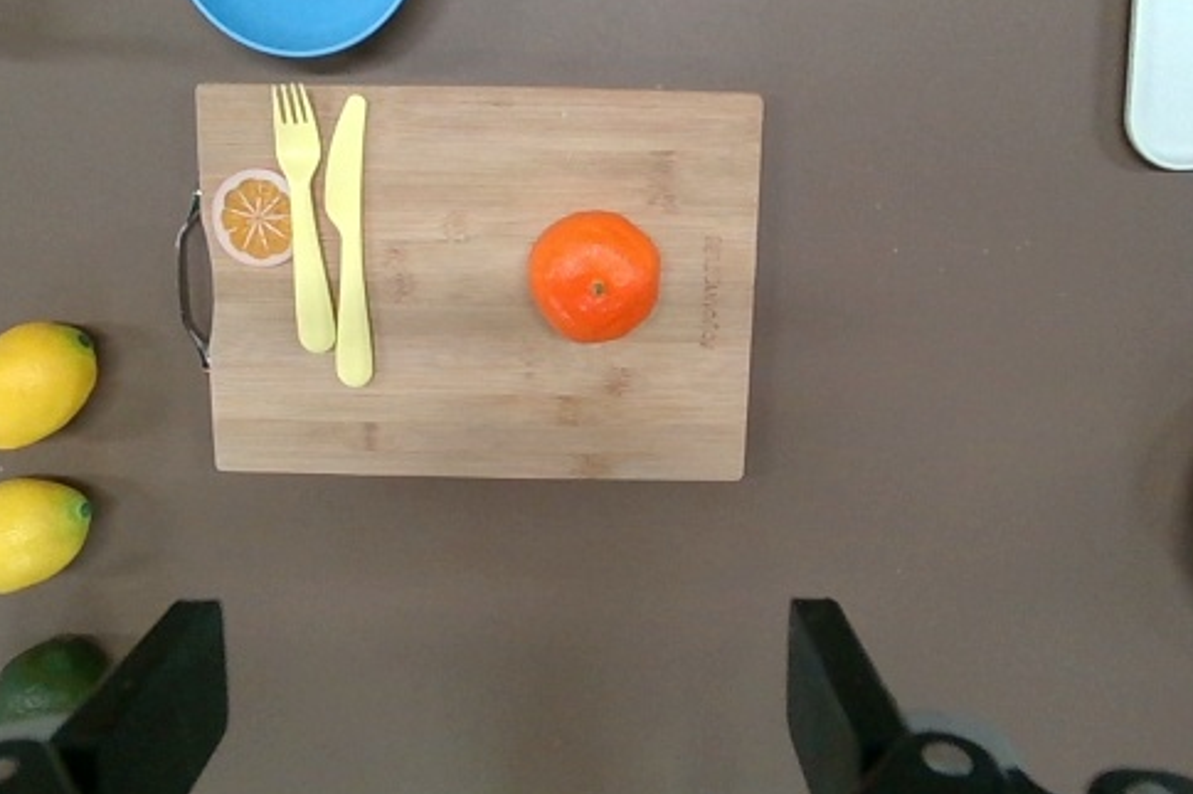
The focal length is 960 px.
[request] What vertical direction in the picture is the orange near (592, 262) from the cutting board near (476, 390), up or down?
[reply] up
[request] Is the orange near (592, 262) too big across to fit between gripper fingers set to 170 millimeters? Write 1 for yes and 0 for no.
[reply] 0
